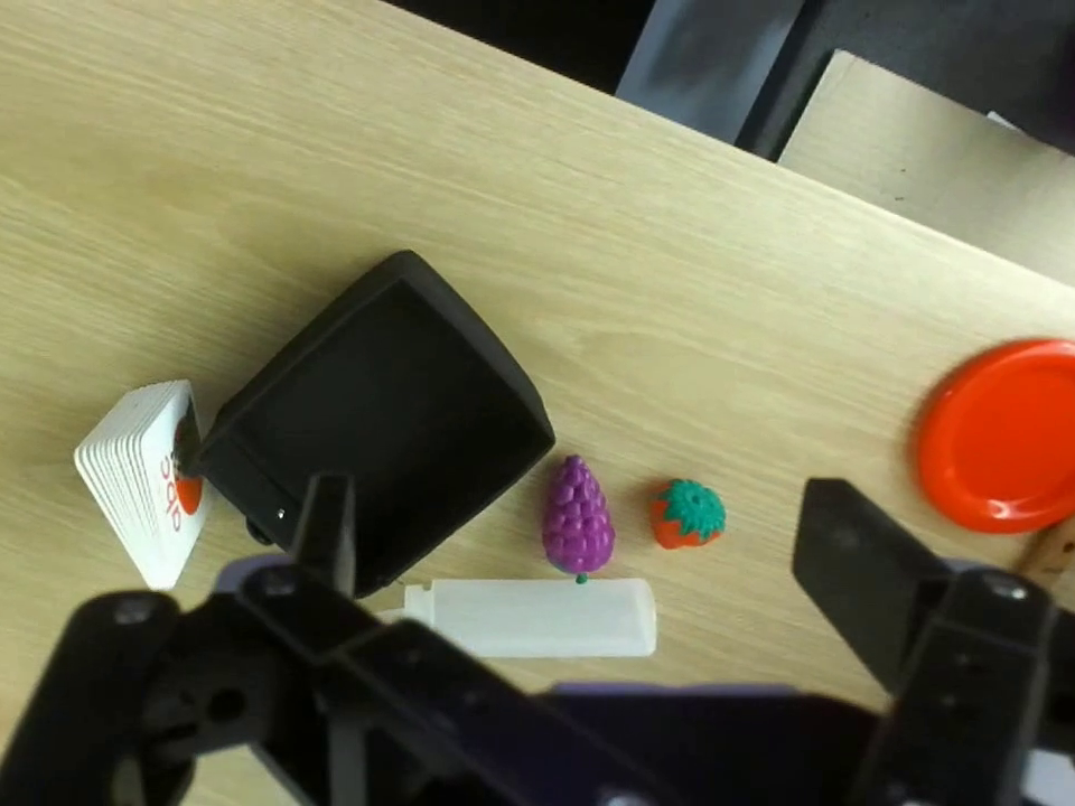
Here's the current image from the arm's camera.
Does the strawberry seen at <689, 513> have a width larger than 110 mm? no
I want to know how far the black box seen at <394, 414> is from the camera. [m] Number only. 0.524
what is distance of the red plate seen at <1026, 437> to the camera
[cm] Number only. 53.9
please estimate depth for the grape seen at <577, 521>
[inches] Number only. 20.4
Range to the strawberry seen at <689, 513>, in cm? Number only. 51.4
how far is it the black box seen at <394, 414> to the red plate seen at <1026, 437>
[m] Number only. 0.414
